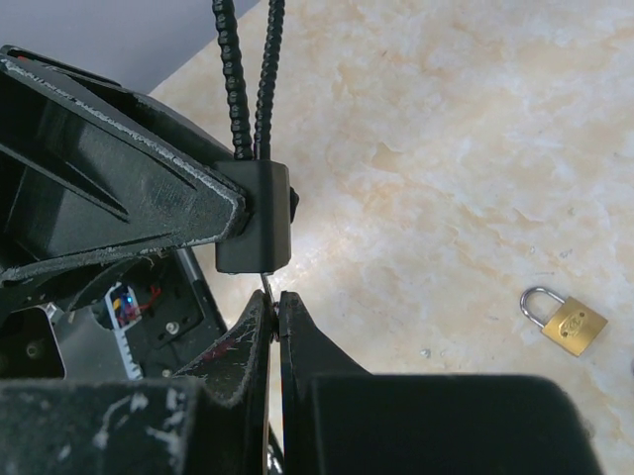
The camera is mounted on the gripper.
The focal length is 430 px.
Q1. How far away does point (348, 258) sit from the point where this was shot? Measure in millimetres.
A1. 439

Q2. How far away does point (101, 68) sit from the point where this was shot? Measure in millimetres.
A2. 605

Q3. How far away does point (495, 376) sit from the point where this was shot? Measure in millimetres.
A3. 36

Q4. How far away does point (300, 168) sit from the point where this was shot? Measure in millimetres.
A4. 491

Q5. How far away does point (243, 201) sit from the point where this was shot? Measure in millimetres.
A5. 108

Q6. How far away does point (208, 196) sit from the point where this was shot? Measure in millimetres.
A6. 110

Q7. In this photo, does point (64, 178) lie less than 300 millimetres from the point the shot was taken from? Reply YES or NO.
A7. YES

